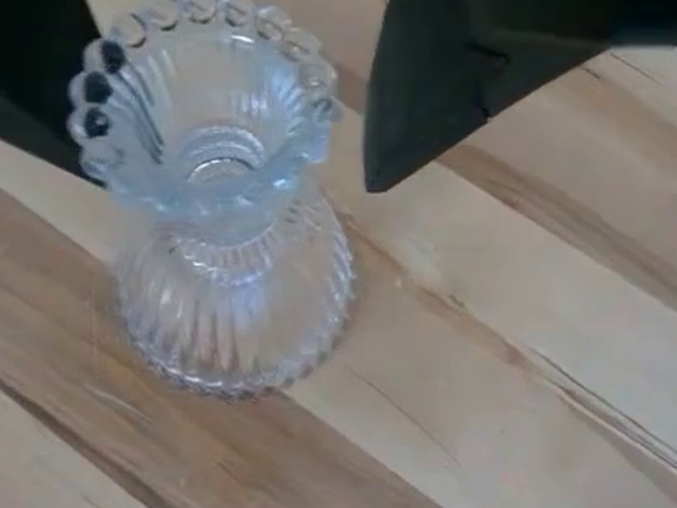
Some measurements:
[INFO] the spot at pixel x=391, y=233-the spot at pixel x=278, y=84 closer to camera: the spot at pixel x=278, y=84
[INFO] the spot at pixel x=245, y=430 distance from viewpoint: 151 millimetres
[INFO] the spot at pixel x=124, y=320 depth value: 157 millimetres
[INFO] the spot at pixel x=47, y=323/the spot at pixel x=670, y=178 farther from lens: the spot at pixel x=670, y=178
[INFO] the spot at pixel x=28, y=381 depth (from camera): 147 millimetres
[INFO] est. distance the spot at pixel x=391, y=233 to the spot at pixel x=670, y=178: 100 millimetres
